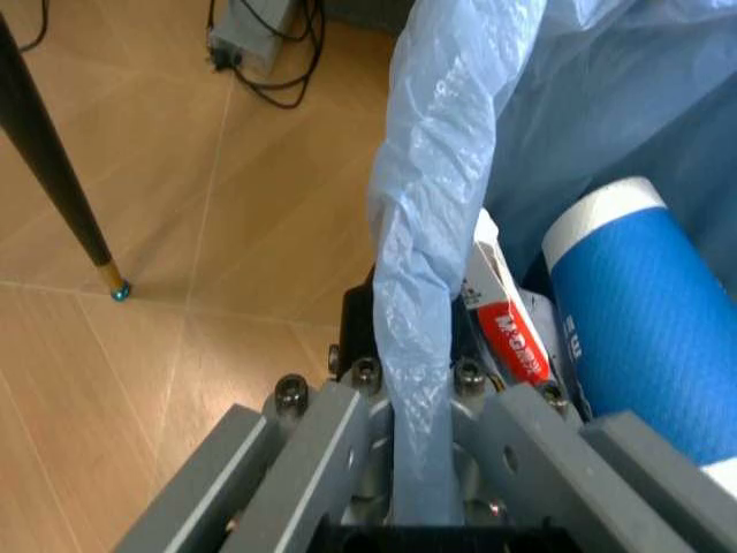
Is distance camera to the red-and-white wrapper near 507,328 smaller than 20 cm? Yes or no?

Yes

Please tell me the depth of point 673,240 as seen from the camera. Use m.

0.152 m

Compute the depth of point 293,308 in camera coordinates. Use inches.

29.3 in

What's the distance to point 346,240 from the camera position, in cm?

79.8 cm

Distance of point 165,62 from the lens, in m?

0.855 m

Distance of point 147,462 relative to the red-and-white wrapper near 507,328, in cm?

69.7 cm

